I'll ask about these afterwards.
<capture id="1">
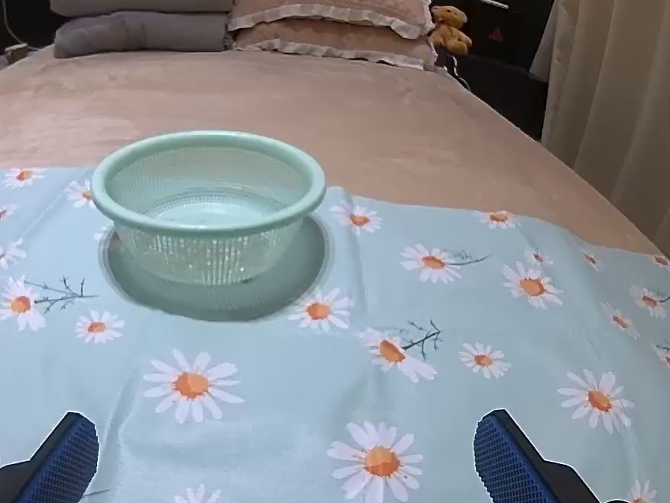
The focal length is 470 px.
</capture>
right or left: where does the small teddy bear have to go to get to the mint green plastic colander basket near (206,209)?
left
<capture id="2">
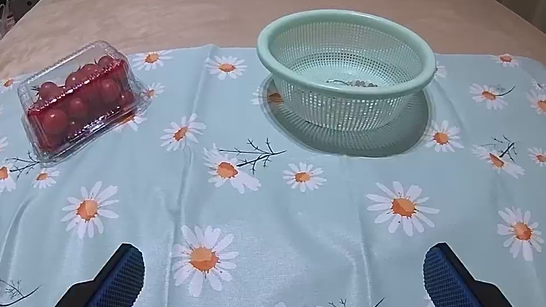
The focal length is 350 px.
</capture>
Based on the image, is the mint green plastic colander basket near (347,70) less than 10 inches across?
yes
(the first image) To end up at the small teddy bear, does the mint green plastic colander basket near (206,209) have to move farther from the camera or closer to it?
farther
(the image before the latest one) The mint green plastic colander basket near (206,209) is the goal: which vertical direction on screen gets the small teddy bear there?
down
